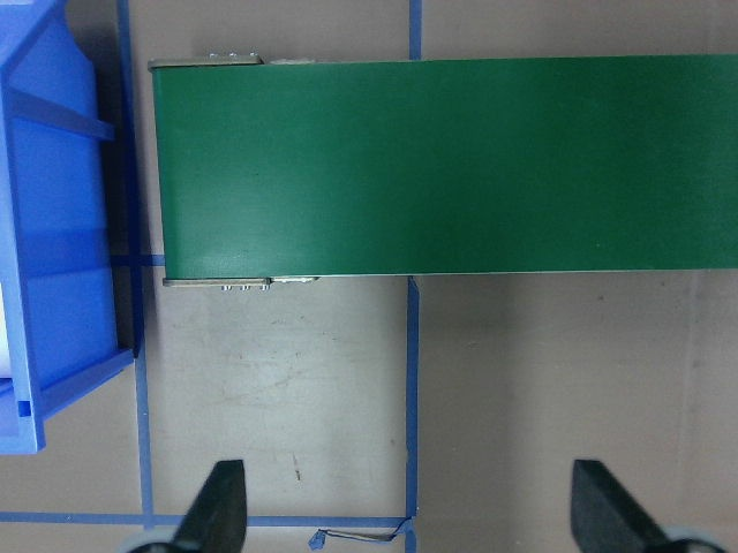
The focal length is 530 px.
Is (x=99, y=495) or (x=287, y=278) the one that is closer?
(x=287, y=278)

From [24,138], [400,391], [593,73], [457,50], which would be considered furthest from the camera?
[400,391]

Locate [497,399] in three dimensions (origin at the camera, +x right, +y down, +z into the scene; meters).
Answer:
(0.109, 0.105, 0.466)

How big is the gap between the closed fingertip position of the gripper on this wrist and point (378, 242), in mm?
239

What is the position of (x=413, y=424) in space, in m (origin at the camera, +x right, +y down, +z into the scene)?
(0.036, 0.128, 0.470)

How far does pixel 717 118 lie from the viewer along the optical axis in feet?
1.227

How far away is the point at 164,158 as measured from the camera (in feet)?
1.248

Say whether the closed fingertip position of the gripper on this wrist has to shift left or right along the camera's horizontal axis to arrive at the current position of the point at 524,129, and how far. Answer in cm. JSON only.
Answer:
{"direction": "right", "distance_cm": 9.4}

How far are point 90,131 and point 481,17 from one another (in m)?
0.318

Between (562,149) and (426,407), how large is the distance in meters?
0.240

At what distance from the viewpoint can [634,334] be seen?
45.8 cm

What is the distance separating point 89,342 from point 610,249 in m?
0.399

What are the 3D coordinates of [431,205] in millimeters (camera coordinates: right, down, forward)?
(43, -52, 381)

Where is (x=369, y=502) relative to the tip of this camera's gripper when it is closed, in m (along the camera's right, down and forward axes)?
(-0.015, 0.144, 0.319)

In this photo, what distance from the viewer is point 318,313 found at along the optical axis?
460 millimetres

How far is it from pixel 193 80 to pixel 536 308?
32.3cm

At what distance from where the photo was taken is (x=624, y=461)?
471 millimetres

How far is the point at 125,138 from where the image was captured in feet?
1.464

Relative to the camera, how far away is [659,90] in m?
0.373

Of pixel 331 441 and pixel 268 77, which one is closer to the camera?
pixel 268 77

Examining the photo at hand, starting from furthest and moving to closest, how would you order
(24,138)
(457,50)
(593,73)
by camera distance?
(457,50) → (593,73) → (24,138)

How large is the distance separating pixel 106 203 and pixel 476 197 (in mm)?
308

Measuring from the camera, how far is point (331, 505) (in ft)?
1.575

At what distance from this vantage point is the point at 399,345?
1.516 feet

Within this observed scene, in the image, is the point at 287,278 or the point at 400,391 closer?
the point at 287,278

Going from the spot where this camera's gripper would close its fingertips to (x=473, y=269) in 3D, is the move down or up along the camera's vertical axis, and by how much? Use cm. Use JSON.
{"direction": "up", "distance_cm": 6.4}

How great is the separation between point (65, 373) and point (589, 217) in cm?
39.2
